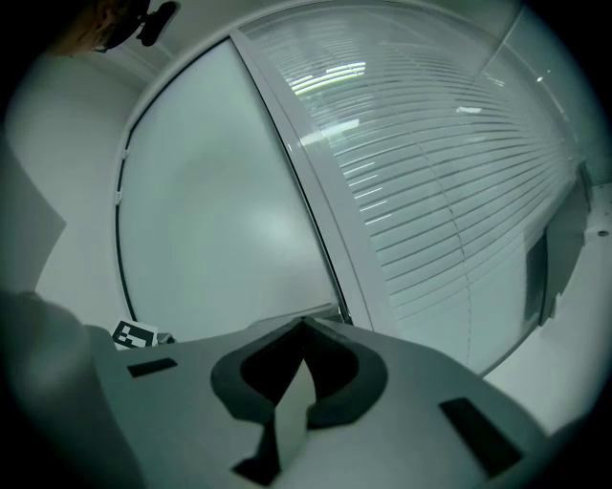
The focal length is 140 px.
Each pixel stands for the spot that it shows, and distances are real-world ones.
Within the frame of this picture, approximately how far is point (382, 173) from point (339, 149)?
0.068m

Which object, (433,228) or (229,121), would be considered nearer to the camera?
(433,228)

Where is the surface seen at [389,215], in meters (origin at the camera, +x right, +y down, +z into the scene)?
(0.110, -0.039, 0.172)

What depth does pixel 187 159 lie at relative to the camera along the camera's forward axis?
0.256 metres

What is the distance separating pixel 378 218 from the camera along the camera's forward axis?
0.174m

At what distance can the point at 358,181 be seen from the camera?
0.177m

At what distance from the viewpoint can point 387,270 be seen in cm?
17.3

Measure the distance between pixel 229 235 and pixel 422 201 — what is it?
0.979 feet

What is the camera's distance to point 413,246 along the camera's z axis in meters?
0.167

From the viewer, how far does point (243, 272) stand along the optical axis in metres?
0.223

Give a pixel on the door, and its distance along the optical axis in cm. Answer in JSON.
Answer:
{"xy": [221, 210], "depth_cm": 23.1}

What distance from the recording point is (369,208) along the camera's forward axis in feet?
0.574

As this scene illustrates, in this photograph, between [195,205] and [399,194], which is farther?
[195,205]

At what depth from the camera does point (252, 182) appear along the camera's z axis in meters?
0.216

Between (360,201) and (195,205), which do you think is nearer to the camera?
(360,201)

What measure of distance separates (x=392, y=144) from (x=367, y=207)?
10.9 centimetres

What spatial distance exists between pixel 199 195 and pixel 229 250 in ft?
0.458

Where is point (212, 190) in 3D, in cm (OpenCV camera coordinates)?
(-17.6, -10.3, 23.6)
